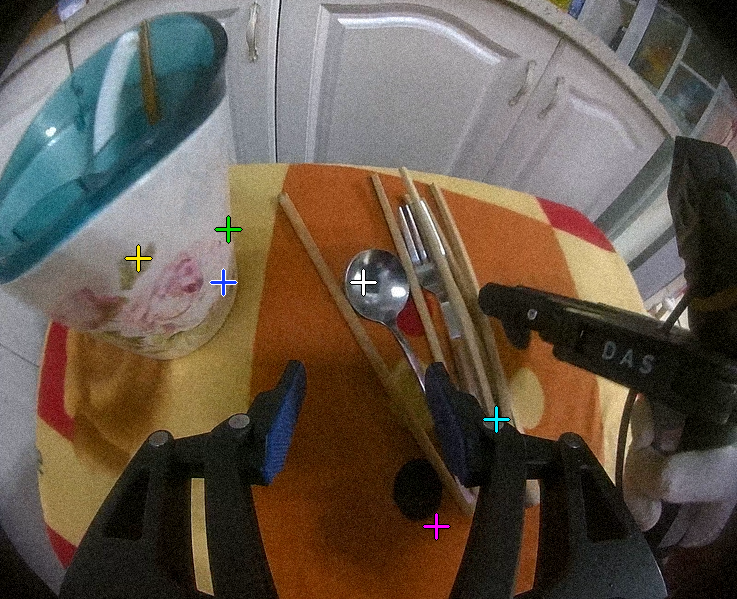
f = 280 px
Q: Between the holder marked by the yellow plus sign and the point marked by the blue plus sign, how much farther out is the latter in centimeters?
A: 6.5 cm.
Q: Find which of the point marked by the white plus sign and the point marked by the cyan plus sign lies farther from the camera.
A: The point marked by the white plus sign.
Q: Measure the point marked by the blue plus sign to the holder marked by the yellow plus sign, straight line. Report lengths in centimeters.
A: 6.5 cm.
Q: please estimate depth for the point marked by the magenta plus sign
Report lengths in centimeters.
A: 11.4 cm.
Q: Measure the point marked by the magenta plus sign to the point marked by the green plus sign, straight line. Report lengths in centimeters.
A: 18.5 cm.
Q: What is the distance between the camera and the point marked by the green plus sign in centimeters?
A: 11.5 cm.
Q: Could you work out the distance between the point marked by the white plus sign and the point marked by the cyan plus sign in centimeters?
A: 10.2 cm.
